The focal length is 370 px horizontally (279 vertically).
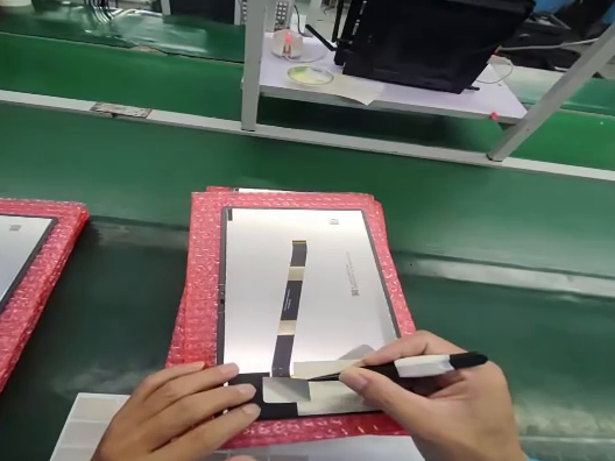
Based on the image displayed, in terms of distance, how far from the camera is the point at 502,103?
0.690m

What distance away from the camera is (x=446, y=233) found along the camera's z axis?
2.129ft

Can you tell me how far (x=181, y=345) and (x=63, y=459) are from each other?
16.6cm

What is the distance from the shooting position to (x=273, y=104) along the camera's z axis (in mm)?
781

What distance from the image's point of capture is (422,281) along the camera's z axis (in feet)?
1.619

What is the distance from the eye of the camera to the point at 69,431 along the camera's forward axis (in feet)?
1.010

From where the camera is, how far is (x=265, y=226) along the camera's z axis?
1.195ft

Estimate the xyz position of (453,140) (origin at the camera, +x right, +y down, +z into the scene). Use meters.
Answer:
(0.325, -0.268, 0.850)

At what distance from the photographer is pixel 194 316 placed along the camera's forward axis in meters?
0.301

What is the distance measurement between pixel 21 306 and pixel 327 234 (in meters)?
0.303

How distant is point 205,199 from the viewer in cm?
37.6

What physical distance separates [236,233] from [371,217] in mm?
146

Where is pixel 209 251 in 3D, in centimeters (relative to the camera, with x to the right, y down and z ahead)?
(-9.1, 2.6, 33.7)

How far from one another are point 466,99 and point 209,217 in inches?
22.39

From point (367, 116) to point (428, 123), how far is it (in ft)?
0.456

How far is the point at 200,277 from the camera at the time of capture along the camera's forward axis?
321mm

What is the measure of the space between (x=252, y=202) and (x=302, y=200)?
0.053 m

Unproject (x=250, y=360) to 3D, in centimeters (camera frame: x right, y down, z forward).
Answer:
(-4.4, 13.1, 28.1)
